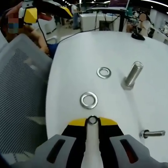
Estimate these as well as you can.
**Question:** Say the depth of the spot at <148, 108>.
A. 113 millimetres
B. 70 millimetres
**Answer:** A. 113 millimetres

**Question:** Camera-wise, the spot at <125, 68> or the small washer at <91, 120>, which is closer?
A. the small washer at <91, 120>
B. the spot at <125, 68>
**Answer:** A. the small washer at <91, 120>

**Question:** Length of the straight line joining the small washer at <91, 120> and the spot at <147, 72>?
A. 118 millimetres
B. 212 millimetres
**Answer:** B. 212 millimetres

**Question:** I'd like the distance from the camera to the spot at <122, 57>.
A. 371 millimetres
B. 210 millimetres
**Answer:** B. 210 millimetres

